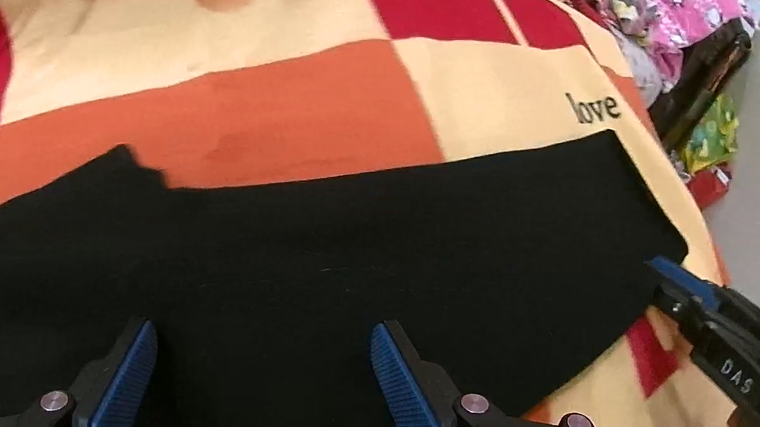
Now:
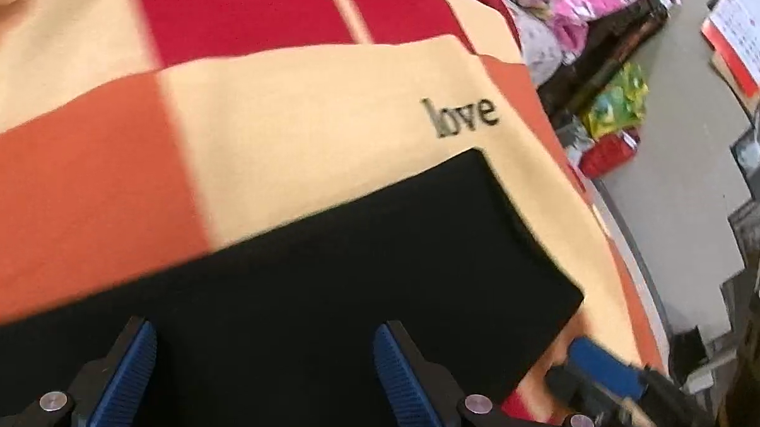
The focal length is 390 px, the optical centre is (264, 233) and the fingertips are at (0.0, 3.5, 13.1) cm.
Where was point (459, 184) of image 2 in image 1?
[599, 152]
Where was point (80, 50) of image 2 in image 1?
[325, 14]
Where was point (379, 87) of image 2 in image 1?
[538, 79]
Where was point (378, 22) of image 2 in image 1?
[530, 31]
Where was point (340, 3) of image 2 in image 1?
[503, 13]
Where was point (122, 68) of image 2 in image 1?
[364, 34]
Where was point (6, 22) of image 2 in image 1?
out of view
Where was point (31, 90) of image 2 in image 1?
[284, 37]
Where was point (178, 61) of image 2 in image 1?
[404, 36]
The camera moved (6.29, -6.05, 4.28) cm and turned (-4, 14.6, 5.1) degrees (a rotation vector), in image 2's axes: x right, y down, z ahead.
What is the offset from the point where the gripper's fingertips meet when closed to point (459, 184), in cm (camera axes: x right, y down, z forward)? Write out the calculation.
Match in image 1: (599, 152)
Lens distortion: too large to triangulate
Depth ≈ 18.4 cm
Right of the camera ≈ 10.2 cm
Down from the camera ≈ -2.5 cm
Offset = (right, down, depth) - fingertips = (10.2, -2.5, 18.4) - (0.0, 3.5, 13.1) = (10.2, -6.0, 5.3) cm
Between the fingers? no
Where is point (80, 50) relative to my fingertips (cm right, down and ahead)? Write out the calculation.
Match in image 1: (325, 14)
Lens distortion: too large to triangulate
Depth ≈ 16.3 cm
Right of the camera ≈ -9.2 cm
Down from the camera ≈ -9.1 cm
Offset = (right, down, depth) - fingertips = (-9.2, -9.1, 16.3) - (0.0, 3.5, 13.1) = (-9.2, -12.6, 3.2) cm
Between the fingers? no
